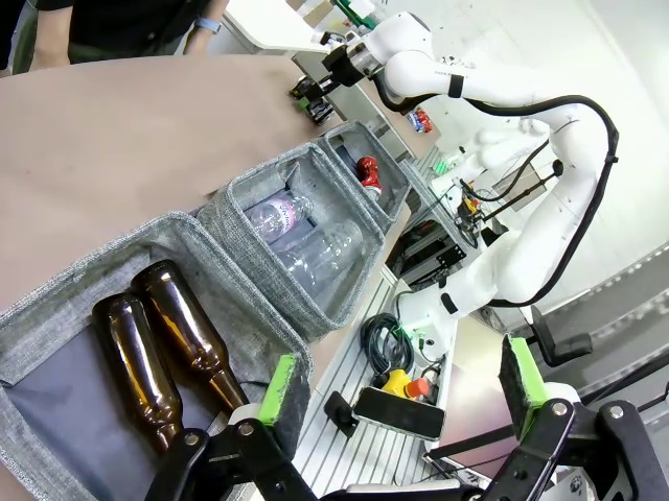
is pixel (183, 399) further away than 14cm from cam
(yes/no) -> yes
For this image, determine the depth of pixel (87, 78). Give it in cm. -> 42.9cm
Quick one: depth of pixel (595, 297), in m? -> 3.308m
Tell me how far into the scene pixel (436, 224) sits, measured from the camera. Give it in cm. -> 228.2cm
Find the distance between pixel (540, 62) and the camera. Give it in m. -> 2.587m
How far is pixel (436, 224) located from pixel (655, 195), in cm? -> 244.4cm
